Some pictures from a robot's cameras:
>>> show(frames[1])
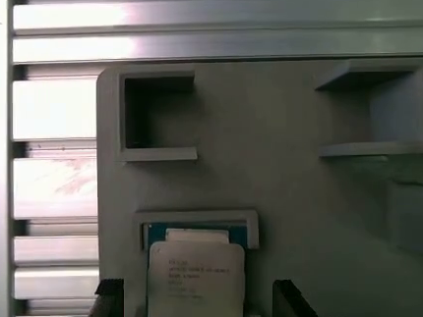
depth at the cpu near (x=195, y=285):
17.6 centimetres.
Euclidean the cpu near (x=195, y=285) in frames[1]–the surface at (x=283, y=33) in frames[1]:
13.2 centimetres.
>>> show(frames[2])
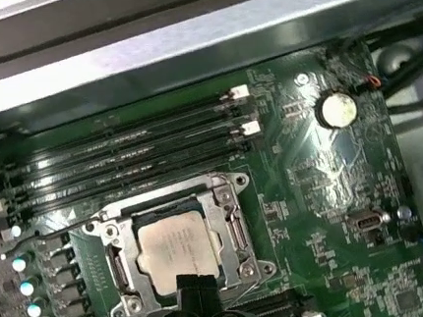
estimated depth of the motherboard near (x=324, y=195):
24.1 centimetres.
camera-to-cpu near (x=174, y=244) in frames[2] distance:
22.6 centimetres.
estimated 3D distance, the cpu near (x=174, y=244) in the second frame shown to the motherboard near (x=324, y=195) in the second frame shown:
9.4 centimetres.
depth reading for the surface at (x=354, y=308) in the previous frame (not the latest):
19.9 centimetres.
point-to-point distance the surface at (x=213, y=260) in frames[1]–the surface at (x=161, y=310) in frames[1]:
3.2 centimetres.
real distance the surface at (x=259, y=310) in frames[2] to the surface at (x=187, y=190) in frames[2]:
8.2 centimetres.
